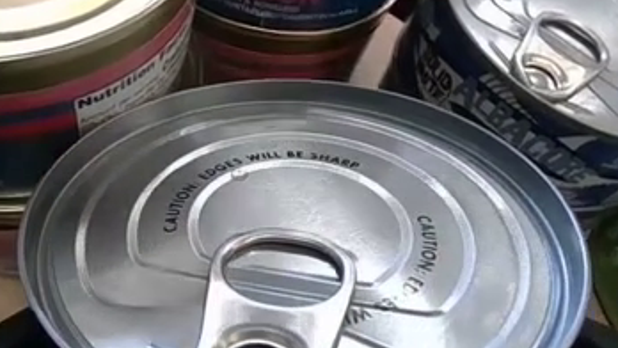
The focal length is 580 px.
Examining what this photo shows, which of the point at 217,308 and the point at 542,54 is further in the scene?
the point at 542,54

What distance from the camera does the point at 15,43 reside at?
9.2cm

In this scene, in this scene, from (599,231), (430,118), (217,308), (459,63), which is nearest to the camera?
(217,308)

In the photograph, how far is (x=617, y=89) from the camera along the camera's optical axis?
0.490ft

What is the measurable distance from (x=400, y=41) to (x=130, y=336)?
0.131 meters

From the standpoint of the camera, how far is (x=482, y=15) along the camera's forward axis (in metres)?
0.152

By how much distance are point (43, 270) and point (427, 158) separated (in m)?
0.067

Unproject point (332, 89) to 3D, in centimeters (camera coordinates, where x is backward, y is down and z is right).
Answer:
(-11.9, -1.7, 0.4)

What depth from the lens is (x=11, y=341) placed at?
0.077 m

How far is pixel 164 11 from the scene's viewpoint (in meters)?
0.105

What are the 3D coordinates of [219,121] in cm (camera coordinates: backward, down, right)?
(-11.0, -1.0, -1.7)

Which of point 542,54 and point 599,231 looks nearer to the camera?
point 542,54

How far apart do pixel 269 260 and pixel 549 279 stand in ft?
0.137

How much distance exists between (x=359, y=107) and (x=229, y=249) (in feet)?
0.142

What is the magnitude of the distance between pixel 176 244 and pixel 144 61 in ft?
0.131

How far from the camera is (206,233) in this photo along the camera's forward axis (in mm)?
90

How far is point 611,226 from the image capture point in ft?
0.611

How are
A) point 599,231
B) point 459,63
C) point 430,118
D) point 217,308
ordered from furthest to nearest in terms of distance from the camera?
point 599,231, point 459,63, point 430,118, point 217,308

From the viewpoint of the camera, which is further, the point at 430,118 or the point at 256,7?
the point at 256,7

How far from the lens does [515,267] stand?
8.9 cm

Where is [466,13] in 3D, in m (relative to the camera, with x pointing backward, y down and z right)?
(-0.151, -0.039, 0.038)

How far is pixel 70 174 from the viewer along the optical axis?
9.5cm
